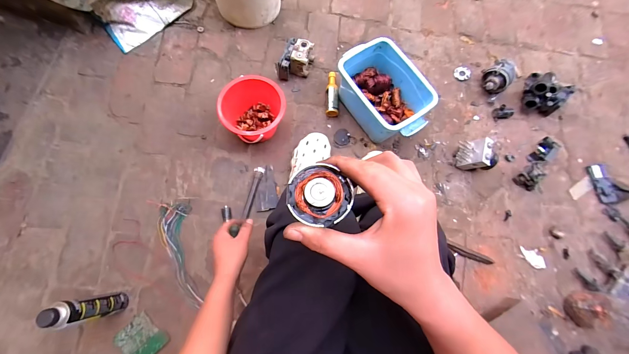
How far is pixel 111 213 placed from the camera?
774 millimetres

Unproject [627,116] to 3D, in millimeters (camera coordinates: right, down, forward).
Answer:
(1042, -201, 906)

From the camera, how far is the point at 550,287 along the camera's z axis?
0.790 metres

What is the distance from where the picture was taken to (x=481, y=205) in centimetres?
84.6

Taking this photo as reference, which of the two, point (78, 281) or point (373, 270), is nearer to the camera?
point (373, 270)

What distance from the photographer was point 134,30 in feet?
2.888

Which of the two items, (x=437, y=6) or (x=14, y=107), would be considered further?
(x=437, y=6)

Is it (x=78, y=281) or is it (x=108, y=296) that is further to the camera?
(x=78, y=281)

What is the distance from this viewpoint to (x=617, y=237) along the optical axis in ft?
2.632

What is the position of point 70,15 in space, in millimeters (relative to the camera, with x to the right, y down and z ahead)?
(-768, -509, 858)

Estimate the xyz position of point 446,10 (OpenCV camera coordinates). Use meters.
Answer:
(0.488, -0.615, 1.005)

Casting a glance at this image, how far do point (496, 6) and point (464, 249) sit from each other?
0.904 m

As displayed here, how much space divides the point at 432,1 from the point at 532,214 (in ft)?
2.691

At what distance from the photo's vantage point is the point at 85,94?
33.78 inches

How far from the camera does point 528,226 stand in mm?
821

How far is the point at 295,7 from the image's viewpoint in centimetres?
97.3

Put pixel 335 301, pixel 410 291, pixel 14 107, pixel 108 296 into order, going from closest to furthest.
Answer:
pixel 410 291 < pixel 335 301 < pixel 108 296 < pixel 14 107

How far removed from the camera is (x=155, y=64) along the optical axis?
879mm

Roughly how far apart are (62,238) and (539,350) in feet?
4.308

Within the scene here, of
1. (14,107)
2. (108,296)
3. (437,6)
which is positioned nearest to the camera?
(108,296)

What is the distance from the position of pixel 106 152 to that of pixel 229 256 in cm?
63.6

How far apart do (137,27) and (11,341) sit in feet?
3.073

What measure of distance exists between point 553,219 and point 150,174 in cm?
121.8
